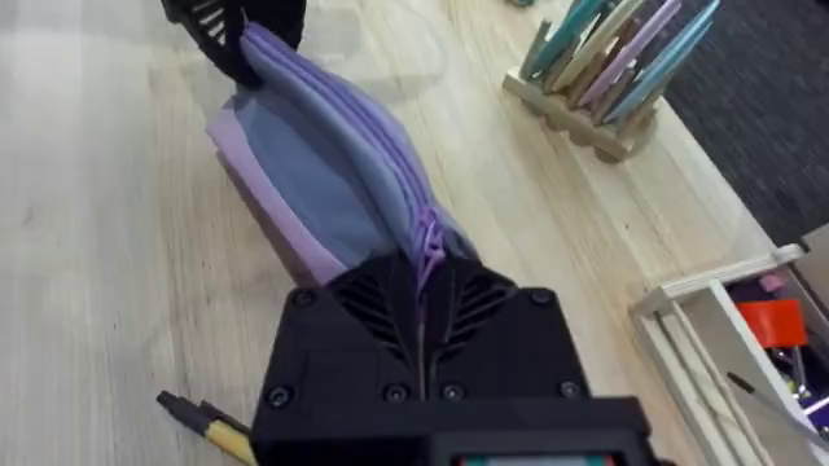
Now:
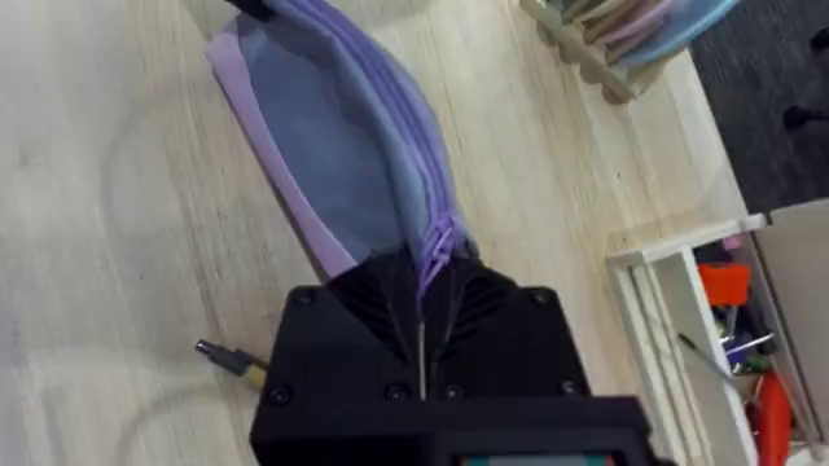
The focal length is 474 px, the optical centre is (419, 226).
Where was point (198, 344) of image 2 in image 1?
[160, 396]
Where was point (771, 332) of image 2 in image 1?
out of view
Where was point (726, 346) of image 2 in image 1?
[802, 403]
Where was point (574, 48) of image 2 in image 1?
[559, 116]
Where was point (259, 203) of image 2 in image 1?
[246, 255]
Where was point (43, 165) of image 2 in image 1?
[46, 223]
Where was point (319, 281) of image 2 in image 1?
hidden
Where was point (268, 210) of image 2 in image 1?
[254, 261]
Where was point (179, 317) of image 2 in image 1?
[146, 369]
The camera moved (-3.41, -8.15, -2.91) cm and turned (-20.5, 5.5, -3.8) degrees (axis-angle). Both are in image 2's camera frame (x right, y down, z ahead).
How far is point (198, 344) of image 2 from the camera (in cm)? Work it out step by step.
Match in image 1: (160, 396)
Lens distortion: small
With the camera's turn undone = (160, 396) rotated by (20.5, -5.5, 3.8) degrees = (109, 205)
Disparity in y = 205 - 344 = -139 px
Pixels from centre = 205 - 226 = -21 px
Depth = (focal length * move down - pixels from centre * move ahead) / disparity = (474 * (-8.15) - (-21) * (-2.91)) / (-139) = (-3863.1 - 61.11) / (-139) = -3924.21 / (-139) = 28.2 cm
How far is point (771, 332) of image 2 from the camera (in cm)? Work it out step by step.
Match in image 1: out of view, so can't triangulate
Estimated depth ≈ 36.3 cm
